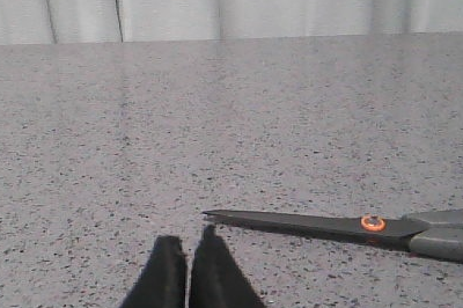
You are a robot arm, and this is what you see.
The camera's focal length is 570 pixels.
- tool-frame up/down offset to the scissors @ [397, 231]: Down: 7 centimetres
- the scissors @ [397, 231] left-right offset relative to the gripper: Right: 10 centimetres
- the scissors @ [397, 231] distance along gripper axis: 13 centimetres
